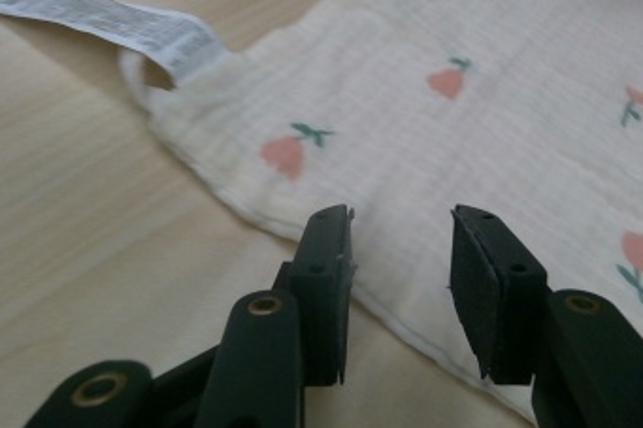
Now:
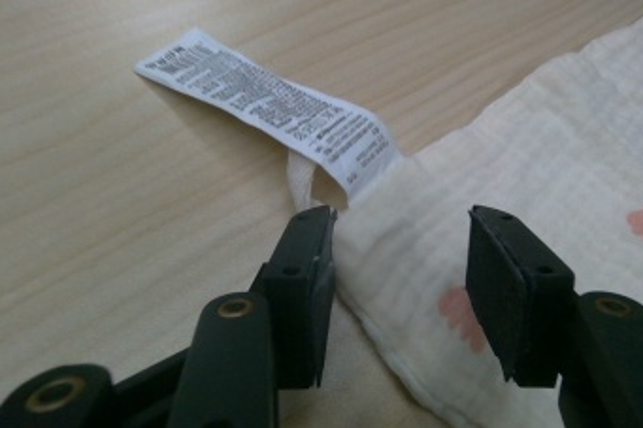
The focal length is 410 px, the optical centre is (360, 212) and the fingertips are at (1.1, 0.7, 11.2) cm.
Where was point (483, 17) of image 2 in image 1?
out of view
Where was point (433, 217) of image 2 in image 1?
[258, 93]
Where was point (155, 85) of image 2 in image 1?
[0, 17]
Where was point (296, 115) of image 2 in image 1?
[126, 23]
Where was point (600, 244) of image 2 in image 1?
[406, 100]
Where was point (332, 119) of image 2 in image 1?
[158, 23]
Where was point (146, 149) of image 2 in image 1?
out of view
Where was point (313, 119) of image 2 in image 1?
[141, 24]
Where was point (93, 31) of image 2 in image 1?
out of view
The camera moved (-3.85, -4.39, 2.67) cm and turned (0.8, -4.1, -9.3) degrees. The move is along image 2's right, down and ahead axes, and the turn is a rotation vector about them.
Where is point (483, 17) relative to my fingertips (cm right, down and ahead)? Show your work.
Match in image 1: out of view, so can't triangulate
Depth ≈ 17.9 cm
Right of the camera = (x - centre x) * depth / focal length = (483 - 360) * 17.9 / 410 = 5.4 cm
Down from the camera = (y - centre y) * depth / focal length = (17 - 212) * 17.9 / 410 = -8.5 cm
Offset = (right, down, depth) - fingertips = (5.4, -8.5, 17.9) - (1.1, 0.7, 11.2) = (4.3, -9.2, 6.7) cm
Between the fingers? no
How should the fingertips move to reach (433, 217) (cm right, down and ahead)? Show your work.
Match in image 1: (258, 93)
Lens distortion: small
Corrected for the turn = (258, 93) rotated by (-0.8, 4.1, 9.3) degrees = (309, 88)
Disparity in y = 88 - 217 = -129 px
Pixels from centre = 88 - 212 = -124 px
Depth = (focal length * move down - pixels from centre * move ahead) / disparity = (410 * (-4.39) - (-124) * 2.67) / (-129) = (-1799.9 - (-331.08)) / (-129) = -1468.82 / (-129) = 11.4 cm
Right of the camera = (x - centre x) * depth / focal length = (433 - 360) * 11.4 / 410 = 2.0 cm
Down from the camera = (y - centre y) * depth / focal length = (217 - 212) * 11.4 / 410 = 0.1 cm
Offset = (right, down, depth) - fingertips = (2.0, 0.1, 11.4) - (1.1, 0.7, 11.2) = (0.9, -0.6, 0.2) cm
Between the fingers? yes
